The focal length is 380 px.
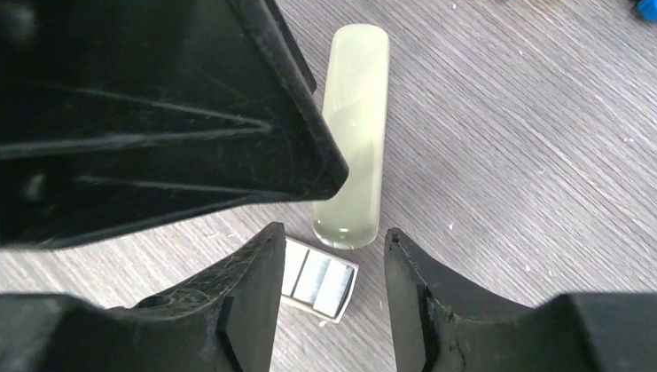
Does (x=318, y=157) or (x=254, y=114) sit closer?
(x=254, y=114)

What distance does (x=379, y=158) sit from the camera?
0.531 ft

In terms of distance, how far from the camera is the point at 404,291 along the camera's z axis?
0.100m

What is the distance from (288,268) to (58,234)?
5.55 inches

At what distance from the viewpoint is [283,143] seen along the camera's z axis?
9.1cm

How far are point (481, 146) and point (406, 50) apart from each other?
6.7 centimetres

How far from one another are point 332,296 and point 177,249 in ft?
0.307

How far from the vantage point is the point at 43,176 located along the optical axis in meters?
0.067

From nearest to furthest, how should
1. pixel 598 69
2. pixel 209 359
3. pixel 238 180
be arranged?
pixel 209 359
pixel 238 180
pixel 598 69

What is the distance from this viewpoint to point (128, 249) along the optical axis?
223mm

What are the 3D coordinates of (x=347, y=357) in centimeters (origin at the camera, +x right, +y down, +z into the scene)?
(1.0, 9.2, 20.4)

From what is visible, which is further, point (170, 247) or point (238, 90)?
point (170, 247)

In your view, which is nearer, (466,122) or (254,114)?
(254,114)

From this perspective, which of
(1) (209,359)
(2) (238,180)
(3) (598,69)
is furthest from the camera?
(3) (598,69)

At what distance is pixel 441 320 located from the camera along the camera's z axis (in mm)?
66

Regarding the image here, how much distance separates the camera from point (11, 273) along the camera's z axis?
23.0 cm

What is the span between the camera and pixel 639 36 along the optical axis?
7.83 inches

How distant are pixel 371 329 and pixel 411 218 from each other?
0.207 ft

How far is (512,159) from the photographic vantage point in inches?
7.94

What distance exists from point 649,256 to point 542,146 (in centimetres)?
7.8

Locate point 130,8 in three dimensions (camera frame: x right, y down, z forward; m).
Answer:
(-0.029, -0.026, 0.057)

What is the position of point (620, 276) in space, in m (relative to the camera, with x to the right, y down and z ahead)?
(0.151, 0.047, 0.190)

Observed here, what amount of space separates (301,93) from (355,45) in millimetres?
107
